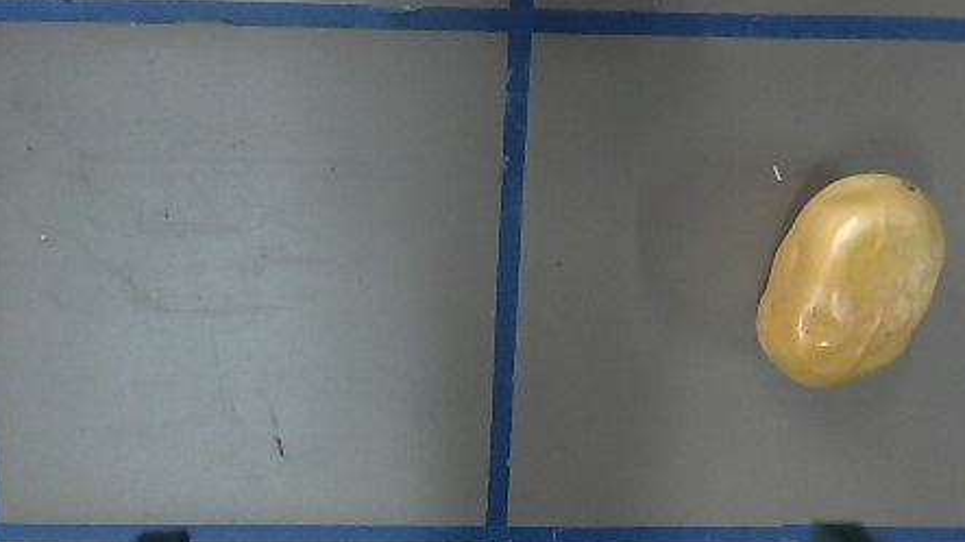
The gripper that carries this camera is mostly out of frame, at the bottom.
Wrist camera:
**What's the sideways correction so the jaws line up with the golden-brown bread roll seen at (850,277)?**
Best guess: 15.3 centimeters right.

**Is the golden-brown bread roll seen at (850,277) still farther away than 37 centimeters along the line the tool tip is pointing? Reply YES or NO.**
NO

